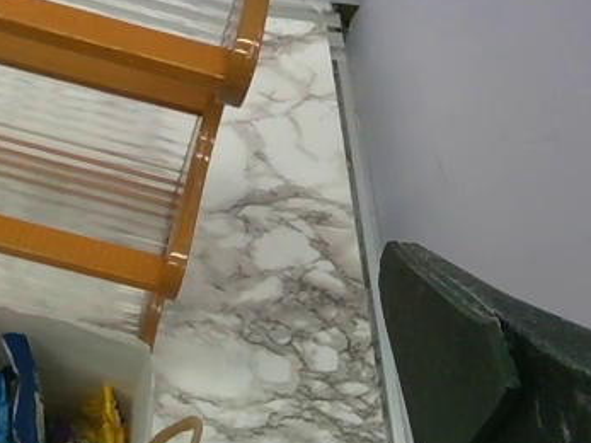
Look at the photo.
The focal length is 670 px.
Query: camera to the spot at (222, 33) distance pls
Measure in millimetres.
Result: 295 mm
Query: How far into the scene is the spot at (574, 331), counting from the camera? Measure in millimetres.
Result: 100 mm
Query: Say the depth of the spot at (327, 23). Measure in millimetres.
Result: 737 mm
Query: Is the spot at (312, 89) nearer the camera than the spot at (29, 80), or is it the reverse?
Result: the spot at (29, 80)
Query: distance the spot at (222, 33) and the spot at (29, 80)
Measure in millimetres.
Result: 360 mm
Query: Tell me the distance between the spot at (312, 89) and the spot at (327, 23). Measure in millimetres.
Result: 110 mm
Query: i need the depth for the spot at (120, 350)
Measure in millimetres.
Result: 324 mm
